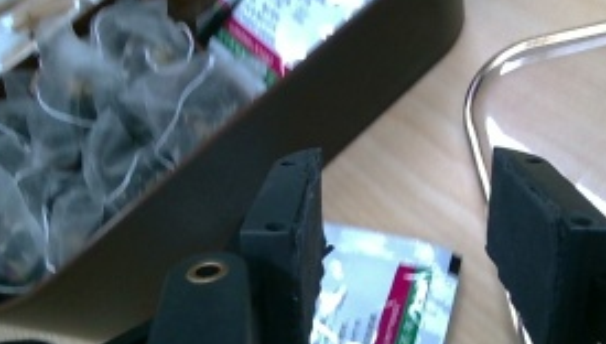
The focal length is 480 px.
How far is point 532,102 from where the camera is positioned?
0.654 ft

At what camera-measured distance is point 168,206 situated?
0.17 metres

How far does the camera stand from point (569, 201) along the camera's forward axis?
2.80 inches

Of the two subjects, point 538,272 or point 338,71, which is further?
point 338,71

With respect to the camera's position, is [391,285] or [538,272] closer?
[538,272]

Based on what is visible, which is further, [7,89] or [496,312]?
[7,89]

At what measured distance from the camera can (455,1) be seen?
0.21 meters

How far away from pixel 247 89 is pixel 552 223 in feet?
0.47

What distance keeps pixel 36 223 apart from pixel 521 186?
175mm

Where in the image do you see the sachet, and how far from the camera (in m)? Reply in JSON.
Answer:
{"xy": [386, 327], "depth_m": 0.175}

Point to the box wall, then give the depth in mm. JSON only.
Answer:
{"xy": [342, 95], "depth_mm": 193}

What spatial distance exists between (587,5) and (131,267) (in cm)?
23.0

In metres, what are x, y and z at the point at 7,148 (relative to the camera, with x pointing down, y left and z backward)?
(-0.010, 0.120, -0.214)

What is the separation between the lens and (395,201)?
201mm

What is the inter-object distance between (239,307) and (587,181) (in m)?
0.17

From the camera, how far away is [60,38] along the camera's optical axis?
22.9 cm

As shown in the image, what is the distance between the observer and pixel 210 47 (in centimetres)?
22.6

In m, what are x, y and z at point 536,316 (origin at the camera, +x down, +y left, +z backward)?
(0.023, -0.037, -0.073)

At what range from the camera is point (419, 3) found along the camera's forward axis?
0.614ft
